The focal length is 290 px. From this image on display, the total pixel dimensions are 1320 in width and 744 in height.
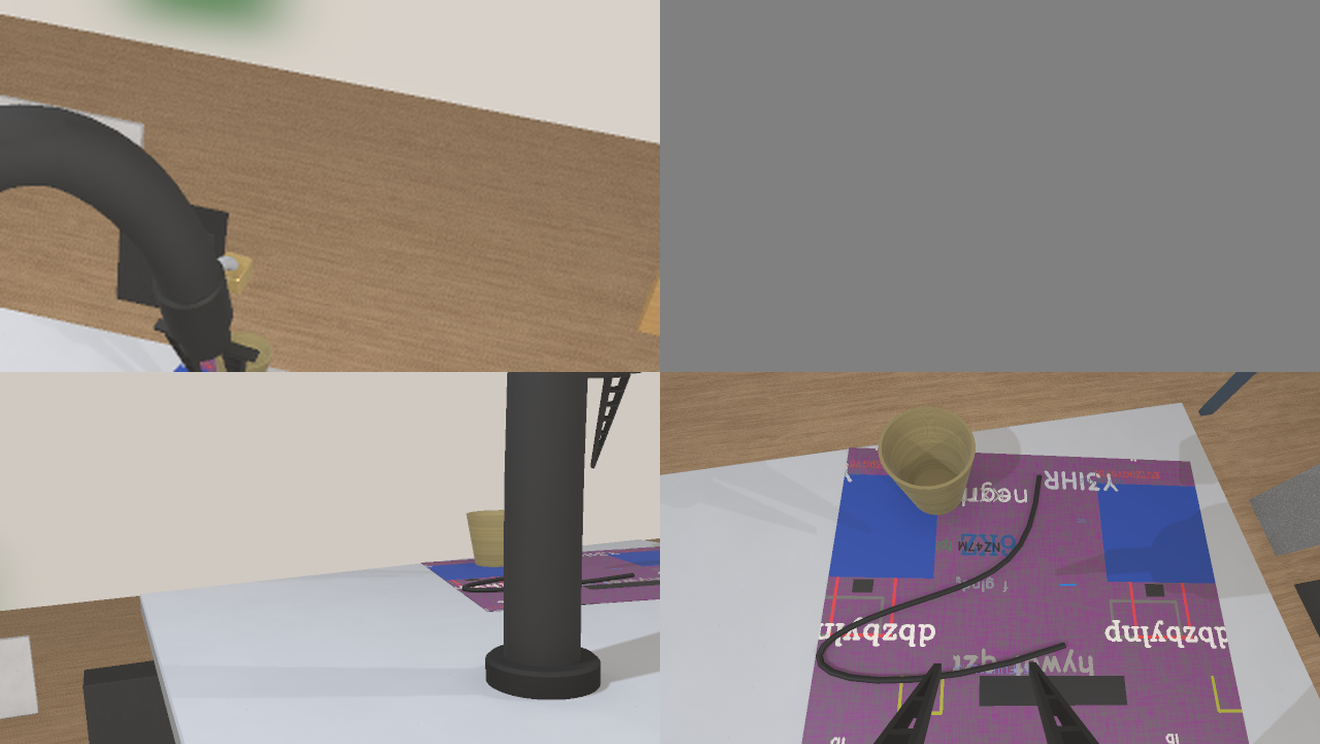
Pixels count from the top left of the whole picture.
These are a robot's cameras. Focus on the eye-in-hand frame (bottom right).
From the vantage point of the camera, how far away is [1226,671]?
297mm

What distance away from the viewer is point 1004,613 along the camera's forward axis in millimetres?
301

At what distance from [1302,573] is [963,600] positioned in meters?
1.69

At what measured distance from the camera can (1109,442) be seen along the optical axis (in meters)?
0.37

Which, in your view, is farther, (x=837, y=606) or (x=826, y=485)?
(x=826, y=485)

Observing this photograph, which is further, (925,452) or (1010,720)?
(925,452)

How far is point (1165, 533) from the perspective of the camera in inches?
13.23

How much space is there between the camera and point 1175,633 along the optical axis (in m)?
0.30

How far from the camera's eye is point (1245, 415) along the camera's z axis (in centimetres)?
150.0

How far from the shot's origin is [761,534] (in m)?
0.31

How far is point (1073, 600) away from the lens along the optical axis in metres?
0.31

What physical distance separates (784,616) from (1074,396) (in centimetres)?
158.6

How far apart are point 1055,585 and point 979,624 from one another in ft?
0.29

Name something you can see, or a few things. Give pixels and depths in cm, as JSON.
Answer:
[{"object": "cup", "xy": [928, 457], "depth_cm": 32.0}]

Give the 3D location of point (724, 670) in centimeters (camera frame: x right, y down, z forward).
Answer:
(-24.6, 10.5, 27.2)

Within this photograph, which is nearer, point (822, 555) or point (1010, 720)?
point (1010, 720)

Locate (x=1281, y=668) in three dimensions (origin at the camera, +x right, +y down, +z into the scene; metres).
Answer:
(0.302, 0.113, 0.303)

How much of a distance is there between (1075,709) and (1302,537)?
149.1cm
